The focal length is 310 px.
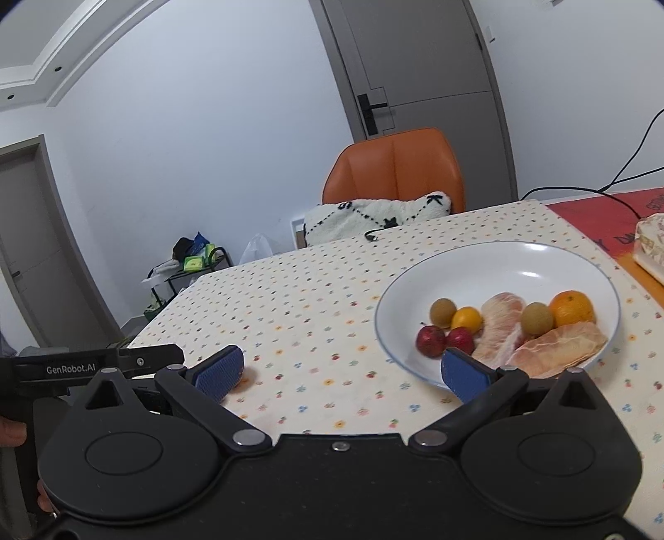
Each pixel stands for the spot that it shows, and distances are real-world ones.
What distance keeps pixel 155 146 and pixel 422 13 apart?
6.088ft

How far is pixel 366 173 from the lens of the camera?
973 mm

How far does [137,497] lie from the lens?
33 mm

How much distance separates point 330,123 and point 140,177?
1.405 metres

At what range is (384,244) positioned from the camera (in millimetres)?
498

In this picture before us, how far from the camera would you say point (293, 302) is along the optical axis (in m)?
0.401

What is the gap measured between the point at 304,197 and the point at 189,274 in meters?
0.906

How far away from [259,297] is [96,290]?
2.548m

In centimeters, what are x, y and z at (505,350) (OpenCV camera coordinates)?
(11.6, 5.3, 19.2)

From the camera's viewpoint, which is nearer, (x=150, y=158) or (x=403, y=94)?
(x=403, y=94)

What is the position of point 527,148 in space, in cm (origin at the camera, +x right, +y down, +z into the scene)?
(94.0, -63.2, 126.2)

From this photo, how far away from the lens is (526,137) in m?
1.233

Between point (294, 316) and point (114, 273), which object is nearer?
point (294, 316)

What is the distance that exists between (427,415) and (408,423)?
0.047 feet

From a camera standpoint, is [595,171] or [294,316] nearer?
[294,316]

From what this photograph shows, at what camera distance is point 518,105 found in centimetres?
118.2

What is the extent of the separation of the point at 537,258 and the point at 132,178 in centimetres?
241.2

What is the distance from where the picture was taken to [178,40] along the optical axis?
1.355 m

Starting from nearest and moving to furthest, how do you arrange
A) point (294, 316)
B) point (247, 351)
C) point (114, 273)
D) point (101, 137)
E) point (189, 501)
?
1. point (189, 501)
2. point (247, 351)
3. point (294, 316)
4. point (101, 137)
5. point (114, 273)

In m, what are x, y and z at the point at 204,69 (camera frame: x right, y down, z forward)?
(-0.835, -1.251, 1.454)

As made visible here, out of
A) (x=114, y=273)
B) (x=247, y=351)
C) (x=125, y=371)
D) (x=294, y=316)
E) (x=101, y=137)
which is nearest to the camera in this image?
(x=125, y=371)

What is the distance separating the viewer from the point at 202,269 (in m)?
1.812

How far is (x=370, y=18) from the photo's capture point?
1.250 m
